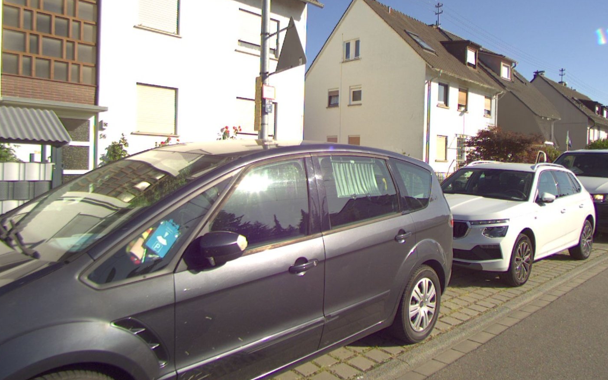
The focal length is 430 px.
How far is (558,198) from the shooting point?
6395mm

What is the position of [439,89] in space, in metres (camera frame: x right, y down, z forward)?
(6.90, -4.93, 21.96)

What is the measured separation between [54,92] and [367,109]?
669 inches

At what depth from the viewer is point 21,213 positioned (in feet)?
9.12

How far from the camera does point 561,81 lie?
4648 cm

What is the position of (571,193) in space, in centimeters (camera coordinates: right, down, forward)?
(417, 4, 691)

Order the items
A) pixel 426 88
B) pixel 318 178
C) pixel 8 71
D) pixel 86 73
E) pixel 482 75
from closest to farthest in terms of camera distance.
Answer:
1. pixel 318 178
2. pixel 8 71
3. pixel 86 73
4. pixel 426 88
5. pixel 482 75

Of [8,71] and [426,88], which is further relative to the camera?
[426,88]

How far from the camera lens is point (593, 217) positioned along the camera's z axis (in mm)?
7527

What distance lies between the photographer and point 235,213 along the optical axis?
14.1ft

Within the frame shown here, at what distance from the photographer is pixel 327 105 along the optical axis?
84.6ft

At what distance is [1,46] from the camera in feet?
29.6

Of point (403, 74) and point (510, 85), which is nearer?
point (403, 74)

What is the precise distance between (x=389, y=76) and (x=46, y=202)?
2169cm

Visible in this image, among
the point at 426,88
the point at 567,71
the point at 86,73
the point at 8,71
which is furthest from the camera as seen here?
the point at 567,71

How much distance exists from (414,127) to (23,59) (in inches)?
677

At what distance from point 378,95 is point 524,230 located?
18.4 meters

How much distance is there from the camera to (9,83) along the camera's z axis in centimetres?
915

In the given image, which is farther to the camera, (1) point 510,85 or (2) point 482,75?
(1) point 510,85

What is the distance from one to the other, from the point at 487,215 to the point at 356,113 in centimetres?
1943

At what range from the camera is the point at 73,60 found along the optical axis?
10049mm

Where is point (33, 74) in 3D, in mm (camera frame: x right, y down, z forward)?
(-6207, -2543, 9468)

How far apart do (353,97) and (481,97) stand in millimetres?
7577
